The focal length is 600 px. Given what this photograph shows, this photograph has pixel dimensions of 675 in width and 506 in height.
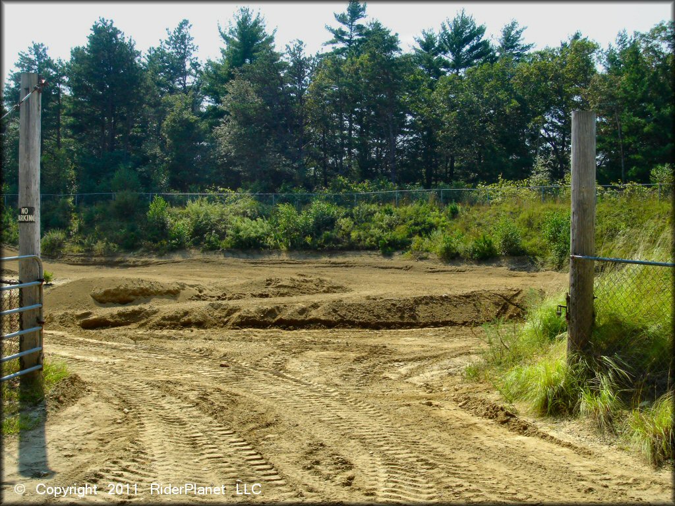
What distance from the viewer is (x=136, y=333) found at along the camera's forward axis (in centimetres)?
1381

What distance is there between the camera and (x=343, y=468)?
5.76m

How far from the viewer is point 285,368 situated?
34.1 feet

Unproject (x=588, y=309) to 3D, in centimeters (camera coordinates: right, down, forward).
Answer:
(315, 72, 748)

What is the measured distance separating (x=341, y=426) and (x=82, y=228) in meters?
29.1

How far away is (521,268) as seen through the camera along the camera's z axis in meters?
23.1

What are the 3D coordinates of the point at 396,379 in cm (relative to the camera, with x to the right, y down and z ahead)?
(97, 207, 977)

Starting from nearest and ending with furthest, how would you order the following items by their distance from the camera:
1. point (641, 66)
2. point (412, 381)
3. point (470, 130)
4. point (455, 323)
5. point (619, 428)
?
1. point (619, 428)
2. point (412, 381)
3. point (455, 323)
4. point (641, 66)
5. point (470, 130)

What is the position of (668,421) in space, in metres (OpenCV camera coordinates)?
(3.29, 1.68, 5.91)

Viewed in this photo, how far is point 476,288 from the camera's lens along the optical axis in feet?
61.2

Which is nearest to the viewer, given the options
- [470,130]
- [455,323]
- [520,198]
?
[455,323]

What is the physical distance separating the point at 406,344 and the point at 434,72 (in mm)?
39864

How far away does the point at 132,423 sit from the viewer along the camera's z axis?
278 inches

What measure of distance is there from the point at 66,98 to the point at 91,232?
15.8 meters

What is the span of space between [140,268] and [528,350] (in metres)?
21.8

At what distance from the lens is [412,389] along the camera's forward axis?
9.09 metres

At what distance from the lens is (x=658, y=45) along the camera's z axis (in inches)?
1345

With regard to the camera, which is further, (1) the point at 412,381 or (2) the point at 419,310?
(2) the point at 419,310

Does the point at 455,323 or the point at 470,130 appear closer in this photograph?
the point at 455,323

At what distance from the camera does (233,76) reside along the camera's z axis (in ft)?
160

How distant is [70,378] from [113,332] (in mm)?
5795

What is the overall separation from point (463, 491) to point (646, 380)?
2.91 metres

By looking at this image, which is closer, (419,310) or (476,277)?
(419,310)
